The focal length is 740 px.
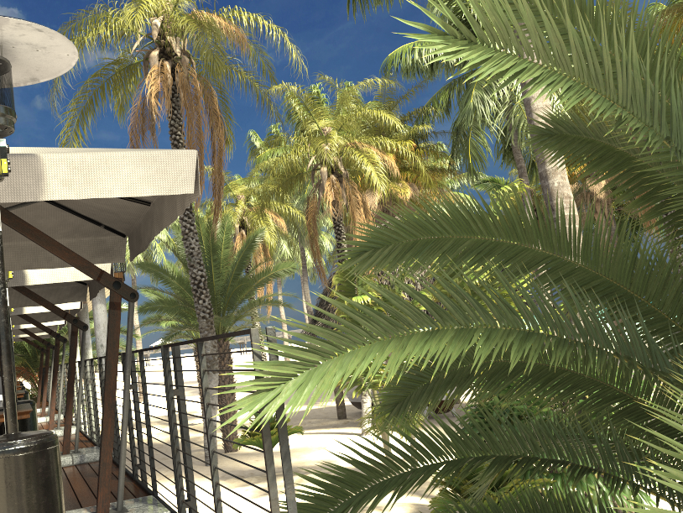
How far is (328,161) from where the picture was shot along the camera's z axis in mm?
18674

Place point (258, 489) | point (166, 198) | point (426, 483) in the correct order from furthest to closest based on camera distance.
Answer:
1. point (258, 489)
2. point (426, 483)
3. point (166, 198)

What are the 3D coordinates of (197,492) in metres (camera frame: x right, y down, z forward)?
(-2.77, 4.54, 14.23)

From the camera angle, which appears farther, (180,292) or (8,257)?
(180,292)

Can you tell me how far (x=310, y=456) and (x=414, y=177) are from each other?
12684mm

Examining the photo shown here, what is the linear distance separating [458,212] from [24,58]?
2.13 metres

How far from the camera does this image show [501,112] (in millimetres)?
26586

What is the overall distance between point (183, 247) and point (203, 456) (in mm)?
5454

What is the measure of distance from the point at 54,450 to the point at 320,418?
23148 mm

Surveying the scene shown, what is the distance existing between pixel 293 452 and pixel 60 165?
51.8ft

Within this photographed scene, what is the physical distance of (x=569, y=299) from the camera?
5438 mm

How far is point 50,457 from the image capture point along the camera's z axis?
254cm

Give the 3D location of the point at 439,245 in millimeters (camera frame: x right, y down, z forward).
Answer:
(500, -56, 3842)

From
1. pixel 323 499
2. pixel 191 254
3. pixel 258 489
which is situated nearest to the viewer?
pixel 323 499

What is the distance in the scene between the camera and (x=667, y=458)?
3233mm

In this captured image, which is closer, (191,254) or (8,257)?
(8,257)

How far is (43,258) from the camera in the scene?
5.38 metres

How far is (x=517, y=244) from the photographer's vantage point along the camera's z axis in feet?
12.1

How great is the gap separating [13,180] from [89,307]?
2552 cm

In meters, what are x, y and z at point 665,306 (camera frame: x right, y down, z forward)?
(1.45, 0.22, 3.39)

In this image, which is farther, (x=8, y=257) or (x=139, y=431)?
(x=139, y=431)

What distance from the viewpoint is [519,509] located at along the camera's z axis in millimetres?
3625

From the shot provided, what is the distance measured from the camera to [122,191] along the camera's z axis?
10.9 feet
